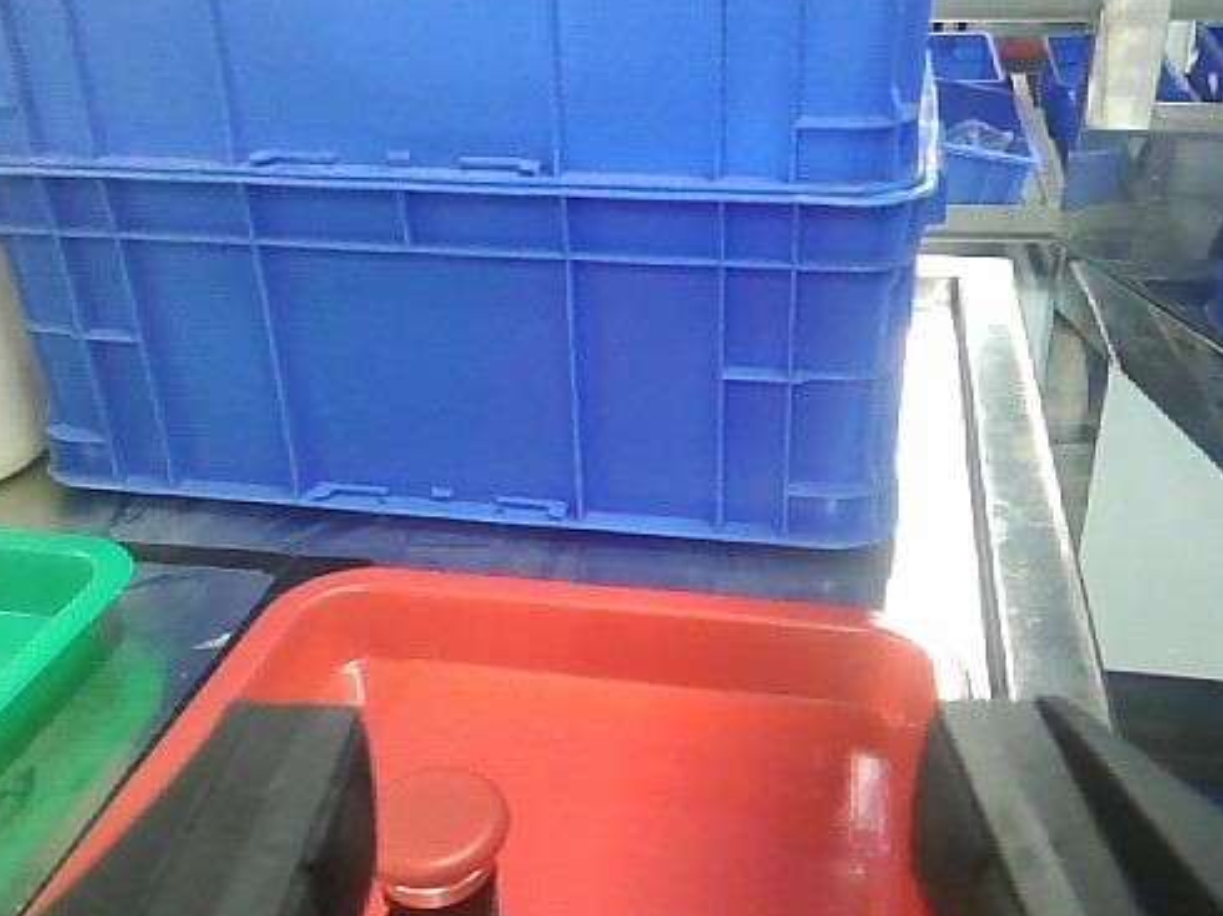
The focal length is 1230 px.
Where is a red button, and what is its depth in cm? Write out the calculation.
Pixel: (440, 817)
Edges: (440, 908), (445, 770)
Span in the image = √((445 − 440)² + (908 − 770)²) = 138 px
Actual span ≈ 3.4 cm
Distance from the camera = focal length × actual span ÷ span in the image = 1230 × 3.4 ÷ 138 = 30.3 cm
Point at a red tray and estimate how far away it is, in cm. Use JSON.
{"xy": [702, 760], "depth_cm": 43.6}
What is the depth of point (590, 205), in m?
0.495
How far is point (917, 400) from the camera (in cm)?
67.9
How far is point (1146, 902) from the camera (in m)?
0.086
